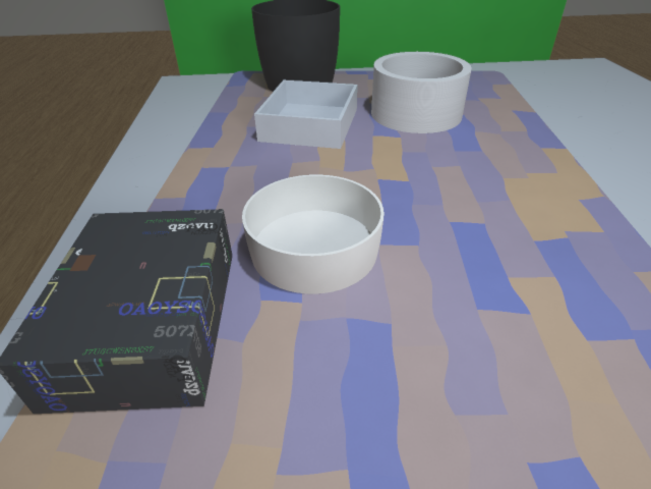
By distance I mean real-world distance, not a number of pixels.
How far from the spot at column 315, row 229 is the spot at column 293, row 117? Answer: 13.6 cm
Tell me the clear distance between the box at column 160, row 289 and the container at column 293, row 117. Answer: 15.8 cm
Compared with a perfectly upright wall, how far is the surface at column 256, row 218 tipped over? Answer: 4 deg
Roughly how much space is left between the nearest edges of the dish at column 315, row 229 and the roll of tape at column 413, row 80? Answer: 14.9 cm
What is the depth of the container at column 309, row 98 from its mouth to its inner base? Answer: 2.3 cm
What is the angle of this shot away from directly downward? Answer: 51 deg
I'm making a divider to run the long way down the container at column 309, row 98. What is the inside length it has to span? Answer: 8.5 cm
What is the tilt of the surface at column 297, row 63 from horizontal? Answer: 83 deg
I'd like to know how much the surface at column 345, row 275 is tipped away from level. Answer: 85 deg
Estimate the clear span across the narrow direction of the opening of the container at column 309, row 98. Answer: 7.2 cm
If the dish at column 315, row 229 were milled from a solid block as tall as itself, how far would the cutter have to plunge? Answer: 2.7 cm
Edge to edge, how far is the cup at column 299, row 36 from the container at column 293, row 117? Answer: 2.1 cm
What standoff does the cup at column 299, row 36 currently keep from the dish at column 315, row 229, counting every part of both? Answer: 22.2 cm
